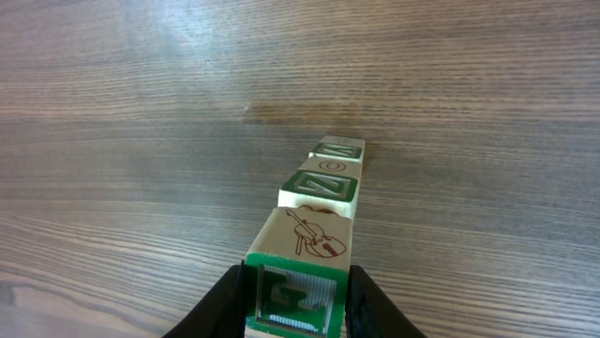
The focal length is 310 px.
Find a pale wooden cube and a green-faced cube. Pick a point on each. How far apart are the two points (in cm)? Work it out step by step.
Pale wooden cube: at (336, 146), depth: about 19.9 cm
Green-faced cube: at (298, 253), depth: about 8.9 cm
Gap in the image plane: about 4.6 cm
Depth gap = 19.9 - 8.9 = 11.0 cm
Straight-line distance = sqrt(gap in the image plane^2 + depth gap^2) = sqrt(4.6^2 + 11.0^2) = 11.9 cm
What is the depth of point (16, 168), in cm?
34.8
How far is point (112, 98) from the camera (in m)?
0.28
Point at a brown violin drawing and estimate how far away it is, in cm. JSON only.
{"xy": [323, 245], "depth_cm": 9.4}
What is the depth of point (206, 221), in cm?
29.3
